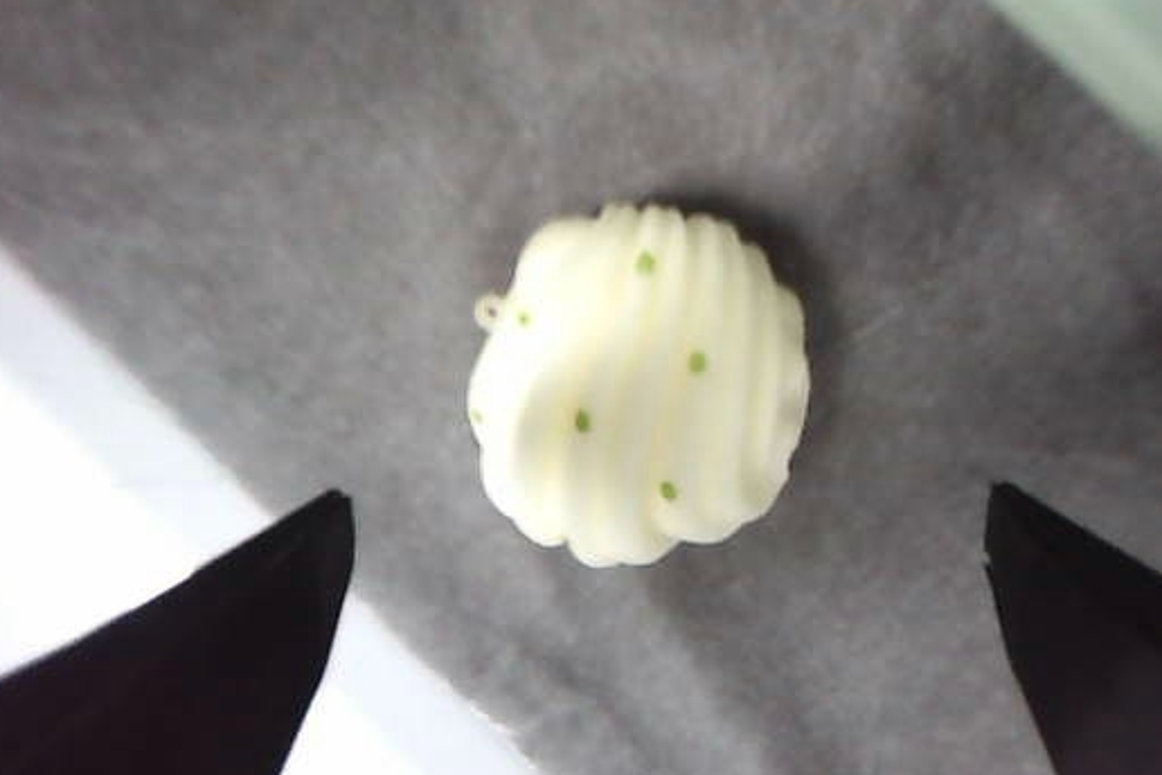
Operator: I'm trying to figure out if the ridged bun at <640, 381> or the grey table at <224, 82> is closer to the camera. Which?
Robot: the ridged bun
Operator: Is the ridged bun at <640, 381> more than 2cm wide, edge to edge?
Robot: yep
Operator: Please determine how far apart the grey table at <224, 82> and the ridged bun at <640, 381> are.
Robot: 0.095m
